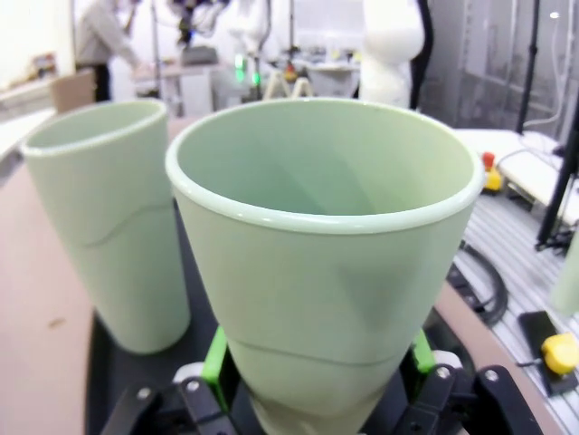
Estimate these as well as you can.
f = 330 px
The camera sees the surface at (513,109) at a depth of 220.5 centimeters.
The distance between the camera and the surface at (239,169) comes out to 10.8 centimeters.
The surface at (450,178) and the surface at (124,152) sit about 12.8 centimeters from each other.
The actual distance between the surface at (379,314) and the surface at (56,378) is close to 24.4 centimeters.
